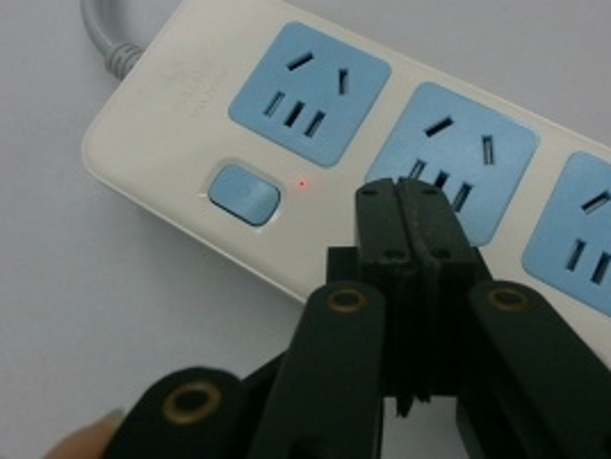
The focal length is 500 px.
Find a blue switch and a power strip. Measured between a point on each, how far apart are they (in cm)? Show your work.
Blue switch: pixel (245, 192), depth ≈ 12.6 cm
Power strip: pixel (420, 163), depth ≈ 12.5 cm
Gap in the image plane ≈ 4.5 cm
Depth gap = 12.6 − 12.5 = 0.1 cm
Straight-line distance = √(gap in the image plane² + depth gap²) = √(4.5² + 0.1²) = 4.5 cm
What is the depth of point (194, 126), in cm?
13.3
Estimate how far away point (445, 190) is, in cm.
12.2
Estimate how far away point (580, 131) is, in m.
0.158
